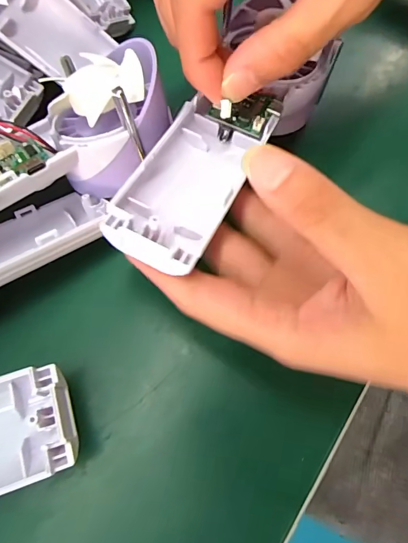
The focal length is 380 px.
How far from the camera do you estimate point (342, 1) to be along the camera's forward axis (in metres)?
0.143

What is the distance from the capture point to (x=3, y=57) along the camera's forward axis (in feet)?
0.705

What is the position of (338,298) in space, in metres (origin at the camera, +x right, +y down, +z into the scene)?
(0.047, 0.010, 0.133)

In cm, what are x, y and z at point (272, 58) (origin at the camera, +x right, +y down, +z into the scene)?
(2.8, -8.6, 15.4)

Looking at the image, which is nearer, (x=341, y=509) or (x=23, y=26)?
(x=23, y=26)

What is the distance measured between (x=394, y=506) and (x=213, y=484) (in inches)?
5.65

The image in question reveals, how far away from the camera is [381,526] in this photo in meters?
0.295

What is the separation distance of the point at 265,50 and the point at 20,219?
0.464 ft

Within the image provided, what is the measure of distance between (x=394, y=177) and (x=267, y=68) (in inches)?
4.43

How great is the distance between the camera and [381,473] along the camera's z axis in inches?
11.77

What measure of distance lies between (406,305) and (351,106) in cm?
23.3

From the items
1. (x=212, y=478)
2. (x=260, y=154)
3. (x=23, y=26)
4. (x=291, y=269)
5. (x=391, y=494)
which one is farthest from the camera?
(x=212, y=478)

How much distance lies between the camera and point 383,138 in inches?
9.43

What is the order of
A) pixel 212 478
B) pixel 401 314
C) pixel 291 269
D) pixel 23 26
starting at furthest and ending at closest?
pixel 212 478
pixel 23 26
pixel 291 269
pixel 401 314

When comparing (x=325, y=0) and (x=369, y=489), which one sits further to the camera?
(x=369, y=489)

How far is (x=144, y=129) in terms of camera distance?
174 millimetres

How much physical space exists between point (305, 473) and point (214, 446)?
3.41 inches

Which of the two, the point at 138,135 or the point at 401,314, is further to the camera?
the point at 138,135

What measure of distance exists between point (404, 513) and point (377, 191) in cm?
24.8

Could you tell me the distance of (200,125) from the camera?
0.635ft

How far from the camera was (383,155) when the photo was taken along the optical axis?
0.229 metres

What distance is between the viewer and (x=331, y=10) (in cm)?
14.5

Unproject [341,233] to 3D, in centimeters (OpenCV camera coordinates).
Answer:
(4.5, -1.3, 12.6)
